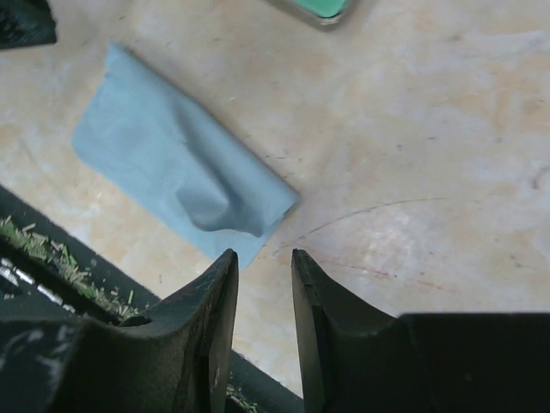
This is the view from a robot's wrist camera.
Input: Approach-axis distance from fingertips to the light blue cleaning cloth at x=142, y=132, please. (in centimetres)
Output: 8.3
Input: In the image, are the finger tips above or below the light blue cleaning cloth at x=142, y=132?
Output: below
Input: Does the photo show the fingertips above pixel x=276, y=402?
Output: yes
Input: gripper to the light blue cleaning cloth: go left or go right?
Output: left
